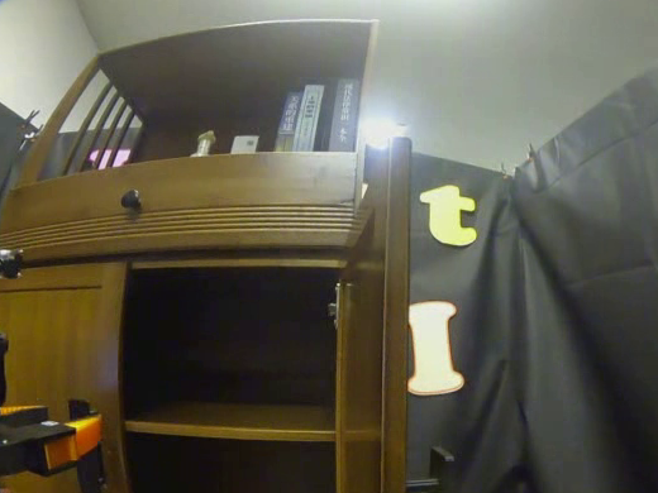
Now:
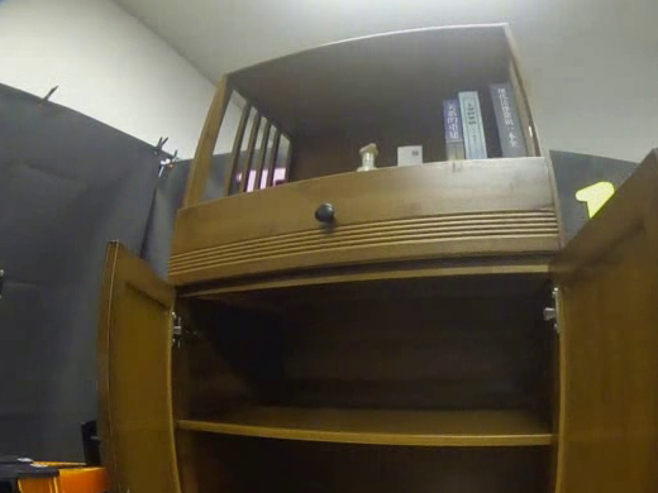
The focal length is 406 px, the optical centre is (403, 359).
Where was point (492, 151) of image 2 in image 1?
[319, 144]
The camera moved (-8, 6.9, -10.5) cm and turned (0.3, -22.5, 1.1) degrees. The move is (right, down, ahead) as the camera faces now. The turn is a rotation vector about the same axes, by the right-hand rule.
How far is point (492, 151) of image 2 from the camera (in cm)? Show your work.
Same point in image 1: (319, 144)
Lens distortion: too large to triangulate
Depth ≈ 58.3 cm
